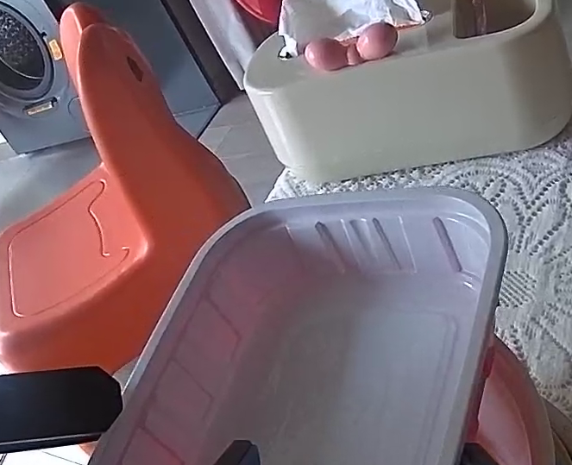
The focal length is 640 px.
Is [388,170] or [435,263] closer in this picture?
[435,263]

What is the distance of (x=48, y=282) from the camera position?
0.828m

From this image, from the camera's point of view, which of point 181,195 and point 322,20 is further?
point 181,195

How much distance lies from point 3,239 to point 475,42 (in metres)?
0.819

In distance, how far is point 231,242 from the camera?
0.700ft

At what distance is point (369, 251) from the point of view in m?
0.204

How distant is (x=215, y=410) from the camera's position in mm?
193

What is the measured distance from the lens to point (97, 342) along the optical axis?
77.6 cm

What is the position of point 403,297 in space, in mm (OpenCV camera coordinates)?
(36, 20, 198)

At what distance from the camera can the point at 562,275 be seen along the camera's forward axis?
367 mm

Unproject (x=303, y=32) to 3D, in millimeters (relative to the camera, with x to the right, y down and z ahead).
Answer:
(11, -158, 491)

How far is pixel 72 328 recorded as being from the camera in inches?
29.84

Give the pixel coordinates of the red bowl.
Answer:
[505,456]

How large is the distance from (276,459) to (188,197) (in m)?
0.594

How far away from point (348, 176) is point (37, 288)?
0.506 meters

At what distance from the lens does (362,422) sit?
173 mm

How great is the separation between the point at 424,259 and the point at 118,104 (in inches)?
21.63

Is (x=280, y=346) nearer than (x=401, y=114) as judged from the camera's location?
Yes
